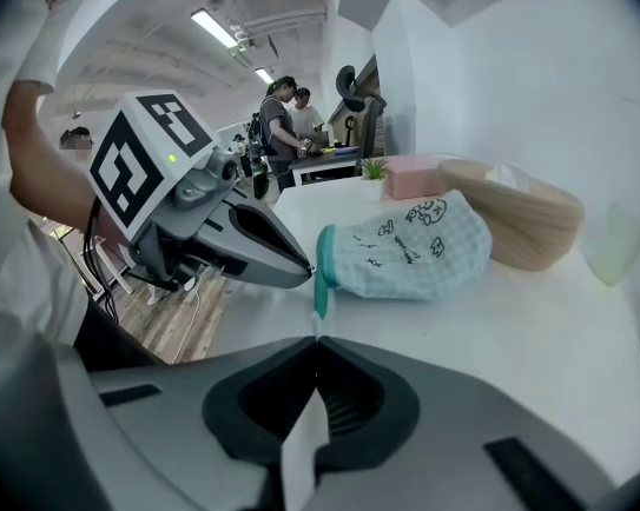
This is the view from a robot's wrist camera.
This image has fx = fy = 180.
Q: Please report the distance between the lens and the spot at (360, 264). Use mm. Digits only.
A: 165
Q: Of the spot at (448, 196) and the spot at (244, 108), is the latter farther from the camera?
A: Yes
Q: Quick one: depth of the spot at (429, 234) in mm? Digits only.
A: 161
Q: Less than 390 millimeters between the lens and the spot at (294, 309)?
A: Yes
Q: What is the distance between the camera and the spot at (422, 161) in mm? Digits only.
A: 360
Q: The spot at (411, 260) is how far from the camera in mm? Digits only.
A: 165
